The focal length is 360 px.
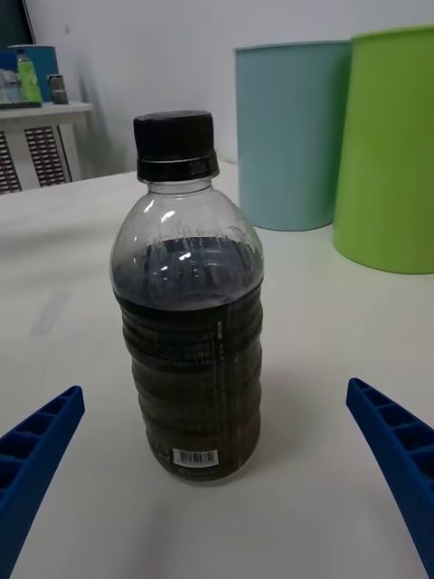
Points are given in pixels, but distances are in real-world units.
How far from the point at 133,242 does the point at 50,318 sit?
9.62 inches

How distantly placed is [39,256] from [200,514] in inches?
15.59

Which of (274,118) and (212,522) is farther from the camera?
(274,118)

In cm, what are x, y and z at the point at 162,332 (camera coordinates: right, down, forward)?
(-2.0, 1.6, 14.0)

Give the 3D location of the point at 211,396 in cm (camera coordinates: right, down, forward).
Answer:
(-0.1, 4.7, 15.9)

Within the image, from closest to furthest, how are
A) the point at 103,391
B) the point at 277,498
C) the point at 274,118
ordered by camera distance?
the point at 277,498, the point at 103,391, the point at 274,118

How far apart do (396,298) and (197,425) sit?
26.2 cm

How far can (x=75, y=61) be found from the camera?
1.792 m

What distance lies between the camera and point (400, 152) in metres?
0.331

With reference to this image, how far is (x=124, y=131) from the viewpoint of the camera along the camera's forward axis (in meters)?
1.477

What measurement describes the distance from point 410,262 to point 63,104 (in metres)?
1.489

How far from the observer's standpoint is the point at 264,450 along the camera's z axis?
0.213 meters

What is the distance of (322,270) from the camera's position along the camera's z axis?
1.311 ft

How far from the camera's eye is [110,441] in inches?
8.78

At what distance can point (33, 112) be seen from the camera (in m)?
1.304

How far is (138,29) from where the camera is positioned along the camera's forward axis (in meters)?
1.079

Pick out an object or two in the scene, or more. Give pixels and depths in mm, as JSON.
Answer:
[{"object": "bottle", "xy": [189, 335], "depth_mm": 140}]

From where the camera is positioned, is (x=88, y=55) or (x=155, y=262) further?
(x=88, y=55)
